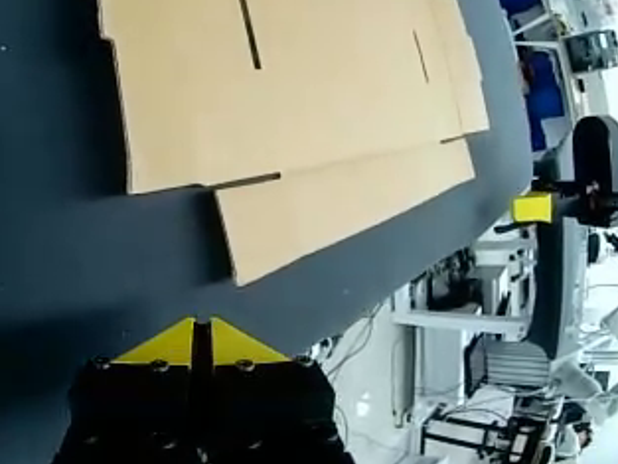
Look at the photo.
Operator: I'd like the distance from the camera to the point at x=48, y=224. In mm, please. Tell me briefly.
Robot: The depth of the point at x=48, y=224 is 107 millimetres.
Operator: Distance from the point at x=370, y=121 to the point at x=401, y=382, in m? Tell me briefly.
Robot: The straight-line distance between the point at x=401, y=382 and the point at x=370, y=121 is 1.873 metres.
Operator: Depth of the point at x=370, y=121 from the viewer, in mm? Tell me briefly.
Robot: In this image, the depth of the point at x=370, y=121 is roughly 239 millimetres.
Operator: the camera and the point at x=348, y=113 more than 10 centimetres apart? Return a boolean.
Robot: true
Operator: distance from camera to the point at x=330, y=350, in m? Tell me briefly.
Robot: Looking through the camera, the point at x=330, y=350 is about 1.457 metres away.
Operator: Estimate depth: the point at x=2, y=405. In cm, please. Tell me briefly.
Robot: The point at x=2, y=405 sits 9.5 centimetres from the camera.
